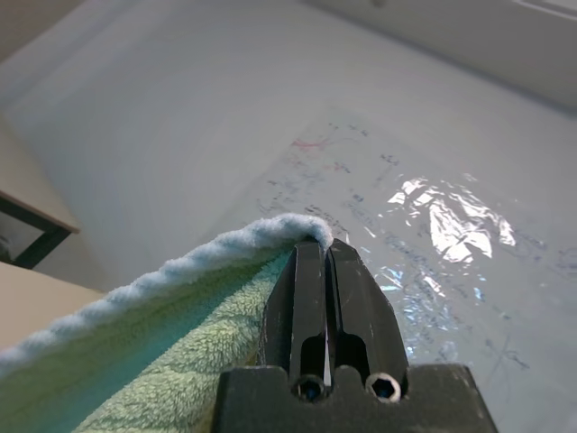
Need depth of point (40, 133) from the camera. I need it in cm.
Estimated at 208.4 cm.
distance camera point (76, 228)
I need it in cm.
138.3 cm from the camera.
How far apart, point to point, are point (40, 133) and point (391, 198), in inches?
~80.5 in
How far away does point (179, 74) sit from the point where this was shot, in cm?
About 203.4 cm from the camera.
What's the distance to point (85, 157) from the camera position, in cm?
It's 192.6 cm away.
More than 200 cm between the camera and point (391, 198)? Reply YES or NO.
NO
